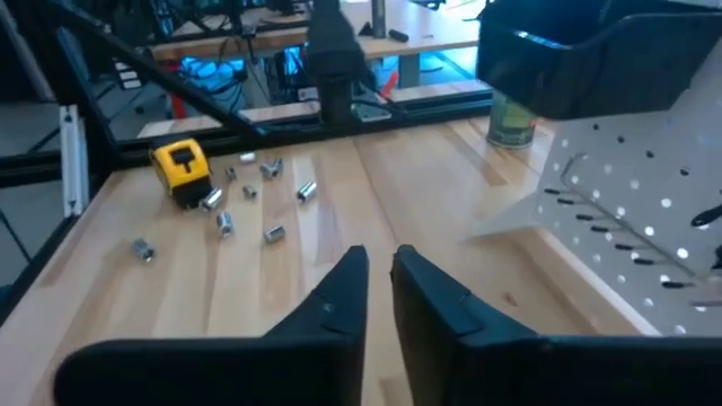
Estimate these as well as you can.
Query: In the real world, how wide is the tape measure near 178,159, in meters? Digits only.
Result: 0.060
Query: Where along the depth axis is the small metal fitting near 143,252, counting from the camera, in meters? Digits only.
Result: 0.381
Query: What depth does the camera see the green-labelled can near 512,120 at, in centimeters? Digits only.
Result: 51.0
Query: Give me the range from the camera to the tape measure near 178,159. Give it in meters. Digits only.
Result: 0.437
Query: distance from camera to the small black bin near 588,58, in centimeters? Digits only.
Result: 18.2
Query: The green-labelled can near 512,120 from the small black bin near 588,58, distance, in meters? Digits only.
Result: 0.345
